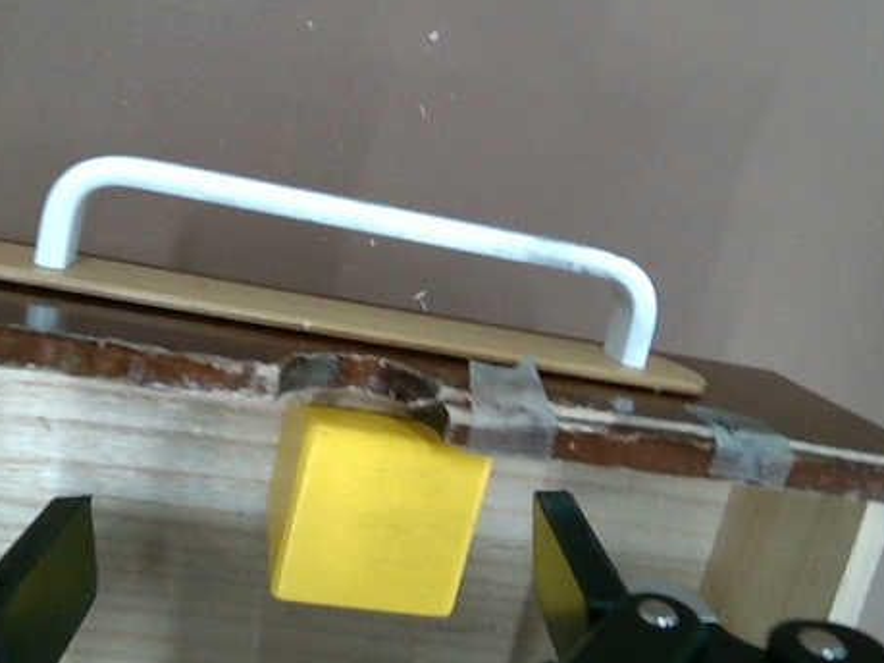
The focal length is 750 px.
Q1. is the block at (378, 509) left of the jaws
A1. no

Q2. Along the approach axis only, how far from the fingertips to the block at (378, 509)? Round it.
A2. The block at (378, 509): 1 in.

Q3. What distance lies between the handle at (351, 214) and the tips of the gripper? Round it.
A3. Roughly 3 in.

